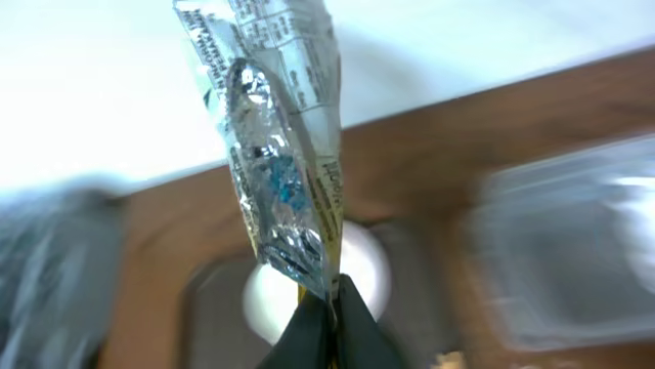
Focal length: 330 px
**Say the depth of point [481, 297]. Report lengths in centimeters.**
Point [481, 297] sits about 32.7 centimeters away.

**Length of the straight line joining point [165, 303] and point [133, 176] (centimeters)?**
Just about 19.4 centimeters.

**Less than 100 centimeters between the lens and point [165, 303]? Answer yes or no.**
Yes.

